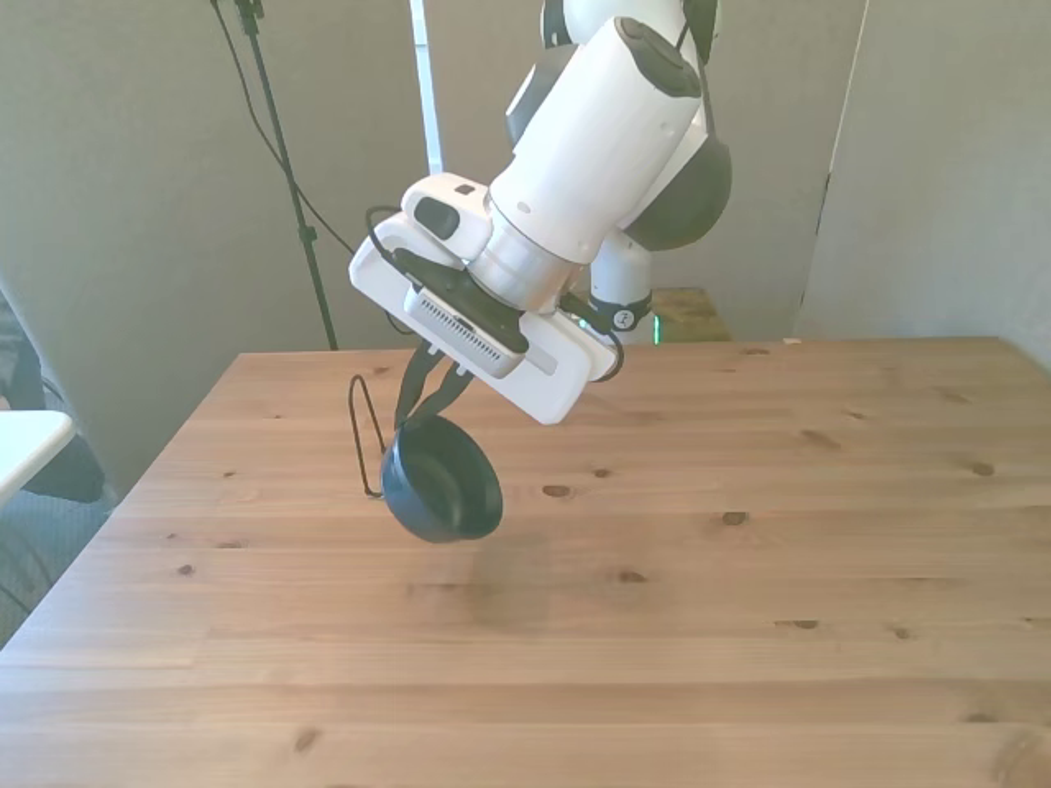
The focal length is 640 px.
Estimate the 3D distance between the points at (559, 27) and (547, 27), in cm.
2.2
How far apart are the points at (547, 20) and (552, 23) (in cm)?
1.2
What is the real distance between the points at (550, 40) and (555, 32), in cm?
1.2
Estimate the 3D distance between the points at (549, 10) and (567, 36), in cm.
3.7
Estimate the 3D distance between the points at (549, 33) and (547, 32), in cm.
0.4
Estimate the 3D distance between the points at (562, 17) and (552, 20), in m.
0.02
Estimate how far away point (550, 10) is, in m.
0.76
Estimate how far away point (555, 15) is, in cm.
75.4
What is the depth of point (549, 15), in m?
0.76
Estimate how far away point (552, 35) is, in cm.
77.3
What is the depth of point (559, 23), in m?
0.76
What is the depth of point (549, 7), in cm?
76.2
